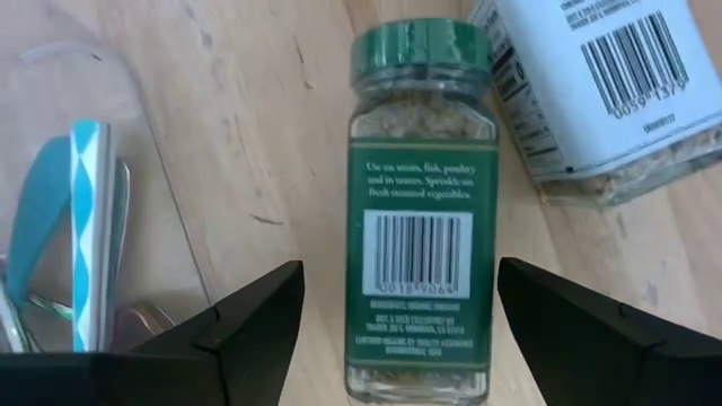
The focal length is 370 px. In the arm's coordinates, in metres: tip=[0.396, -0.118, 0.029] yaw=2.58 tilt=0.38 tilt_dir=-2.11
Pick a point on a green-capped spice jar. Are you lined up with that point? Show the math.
Green-capped spice jar: at (420, 214)
Spot straight below the gripper: (397, 270)
Gap right in the image: about 0.006 m
Gap up in the image: about 0.017 m
Image right, in the arm's axes = (cos(yaw), sin(yaw)) = (cos(2.58), sin(2.58)) = (-0.846, 0.533)
Image up, in the arm's axes = (-sin(yaw), cos(yaw)) = (-0.533, -0.846)
Move = gap right * image right + gap up * image up = 0.006 * (-0.846, 0.533) + 0.017 * (-0.533, -0.846) = (-0.014, -0.011) m
Target = tip + move = (0.396, -0.118) + (-0.014, -0.011) = (0.382, -0.129) m
Distance to move = sqrt((-0.014)^2 + (-0.011)^2) = 0.018 m
Lined up (within 0.02 m)? 0.018 < 0.02, so yes
